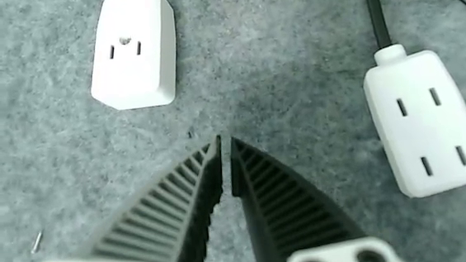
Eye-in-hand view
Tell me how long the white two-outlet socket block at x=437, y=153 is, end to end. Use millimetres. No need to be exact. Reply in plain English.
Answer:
It's about 56 millimetres long.
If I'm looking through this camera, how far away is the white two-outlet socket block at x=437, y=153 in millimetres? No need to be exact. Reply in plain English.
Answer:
I'd estimate 127 millimetres.
